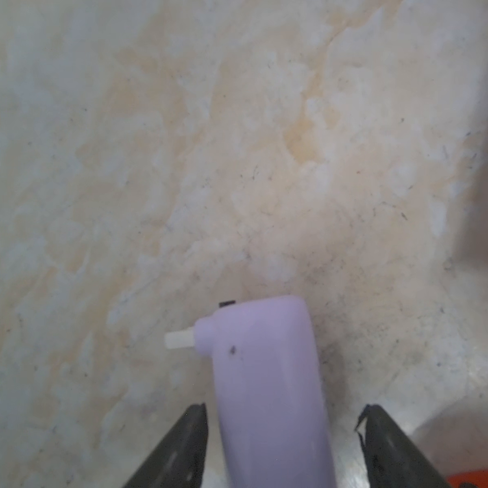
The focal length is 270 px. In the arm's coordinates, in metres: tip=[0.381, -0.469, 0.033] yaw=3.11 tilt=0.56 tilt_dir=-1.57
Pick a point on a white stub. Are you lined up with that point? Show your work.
White stub: at (178, 340)
Going straight down, the gripper lands at: (277, 413)
Error right in the image ≈ -0.040 m
Error up in the image ≈ 0.021 m
Image right, in the arm's axes = (cos(yaw), sin(yaw)) = (cos(3.11), sin(3.11)) = (-1.000, 0.032)
Image up, in the arm's axes = (-sin(yaw), cos(yaw)) = (-0.032, -1.000)
Move = error right · image right + error up · image up = -0.040 · (-1.000, 0.032) + 0.021 · (-0.032, -1.000) = (0.039, -0.022) m
Goal = tip + move = (0.381, -0.469) + (0.039, -0.022) = (0.420, -0.491) m
Distance to move = √(0.039² + (-0.022)²) = 0.045 m
Lined up (within 0.02 m)? 0.045 ≥ 0.02, so no
